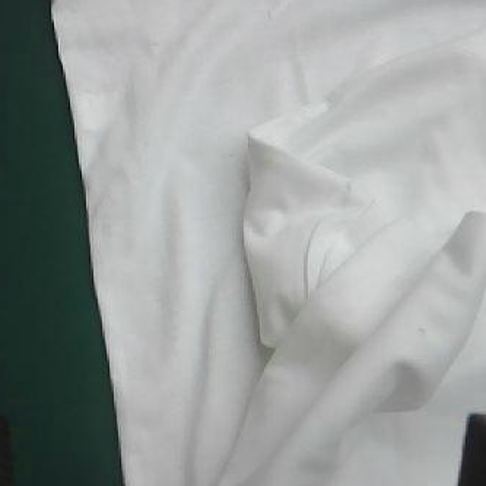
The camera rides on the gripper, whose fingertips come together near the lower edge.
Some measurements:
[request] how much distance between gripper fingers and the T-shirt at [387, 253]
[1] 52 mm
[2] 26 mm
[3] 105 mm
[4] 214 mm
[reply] 4
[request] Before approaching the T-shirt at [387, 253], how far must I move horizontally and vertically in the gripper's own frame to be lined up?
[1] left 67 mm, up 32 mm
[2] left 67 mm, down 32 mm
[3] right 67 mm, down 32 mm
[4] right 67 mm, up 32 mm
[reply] 3
